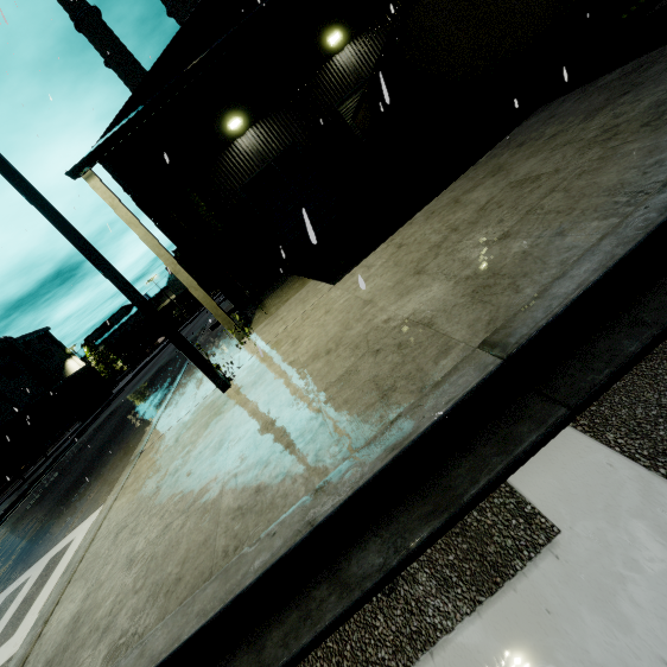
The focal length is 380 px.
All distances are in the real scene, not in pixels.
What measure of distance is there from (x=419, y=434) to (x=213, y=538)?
78.2 inches

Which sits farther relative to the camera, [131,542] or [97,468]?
[97,468]

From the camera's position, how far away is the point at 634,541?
1554 mm

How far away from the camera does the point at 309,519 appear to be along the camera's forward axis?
248cm

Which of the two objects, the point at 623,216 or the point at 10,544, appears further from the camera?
the point at 10,544

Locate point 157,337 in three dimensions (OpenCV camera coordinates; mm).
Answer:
(-29654, 623, 62959)

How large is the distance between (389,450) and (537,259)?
6.56 ft

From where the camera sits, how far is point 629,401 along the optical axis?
2.00 metres

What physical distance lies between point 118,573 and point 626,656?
13.9 ft

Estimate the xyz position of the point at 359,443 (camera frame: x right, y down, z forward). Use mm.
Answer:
(182, 798, 2809)

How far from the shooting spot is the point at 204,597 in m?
2.57

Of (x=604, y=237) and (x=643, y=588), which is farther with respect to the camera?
(x=604, y=237)

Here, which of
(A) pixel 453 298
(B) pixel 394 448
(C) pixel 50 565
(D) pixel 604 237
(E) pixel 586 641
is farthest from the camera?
(C) pixel 50 565

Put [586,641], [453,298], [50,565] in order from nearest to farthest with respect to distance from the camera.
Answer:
1. [586,641]
2. [453,298]
3. [50,565]

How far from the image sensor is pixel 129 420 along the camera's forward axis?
14595mm

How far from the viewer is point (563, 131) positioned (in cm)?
537

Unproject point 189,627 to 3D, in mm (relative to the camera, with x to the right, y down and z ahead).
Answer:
(-919, 1860, 2446)

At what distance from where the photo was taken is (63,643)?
346cm

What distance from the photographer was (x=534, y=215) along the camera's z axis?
12.6 ft

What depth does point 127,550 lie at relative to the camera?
4.15m

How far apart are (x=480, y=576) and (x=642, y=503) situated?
2.49ft

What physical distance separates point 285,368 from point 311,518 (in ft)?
10.1

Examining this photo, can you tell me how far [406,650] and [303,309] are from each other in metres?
6.34
